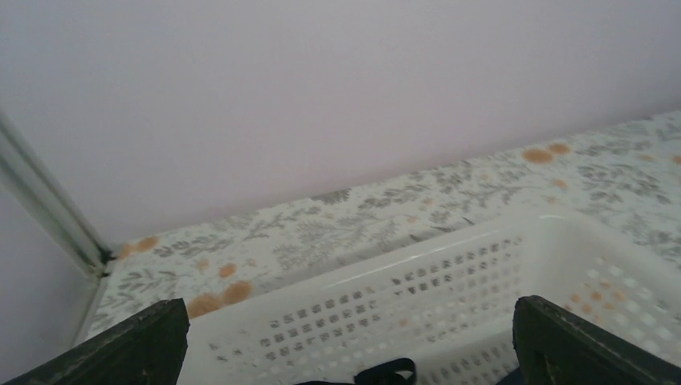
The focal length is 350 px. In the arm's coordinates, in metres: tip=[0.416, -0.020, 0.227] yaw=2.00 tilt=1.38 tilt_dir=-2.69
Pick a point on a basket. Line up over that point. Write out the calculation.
Basket: pixel (417, 304)
Going straight down, the gripper lands: below the picture
Error right in the picture: about 0.036 m
Error up in the picture: about 0.112 m
Picture right, in the arm's axes = (cos(yaw), sin(yaw)) = (cos(2.00), sin(2.00)) = (-0.416, 0.909)
Picture up, in the arm's axes = (-sin(yaw), cos(yaw)) = (-0.909, -0.416)
Move = error right * picture right + error up * picture up = 0.036 * (-0.416, 0.909) + 0.112 * (-0.909, -0.416) = (-0.117, -0.014) m
New position = tip + move = (0.416, -0.020) + (-0.117, -0.014) = (0.299, -0.034) m
Distance to move = sqrt((-0.117)^2 + (-0.014)^2) = 0.118 m
Already lined up (within 0.02 m)? 0.118 >= 0.02, so no
